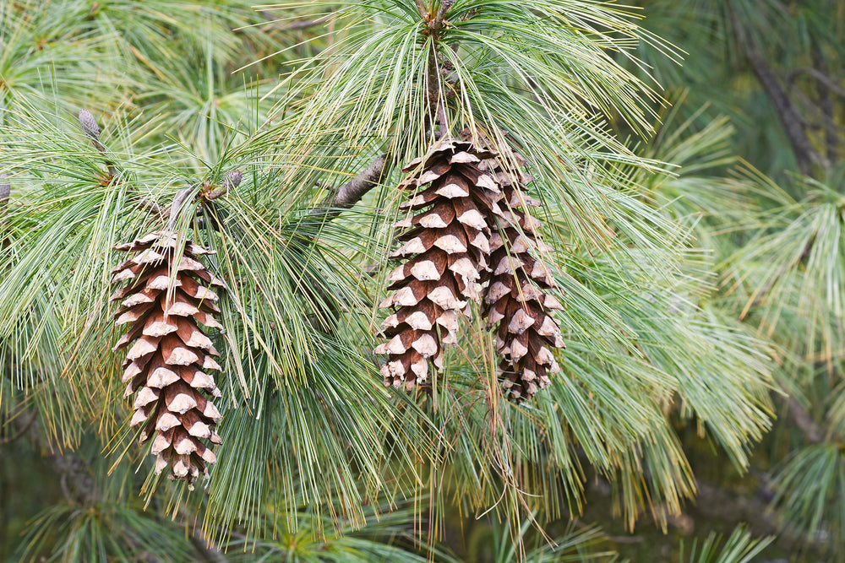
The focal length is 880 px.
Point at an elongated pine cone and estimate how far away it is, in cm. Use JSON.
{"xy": [170, 349], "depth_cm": 50.1}
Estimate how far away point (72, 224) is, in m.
0.54
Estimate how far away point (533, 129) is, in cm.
53.3
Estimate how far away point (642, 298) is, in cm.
65.9
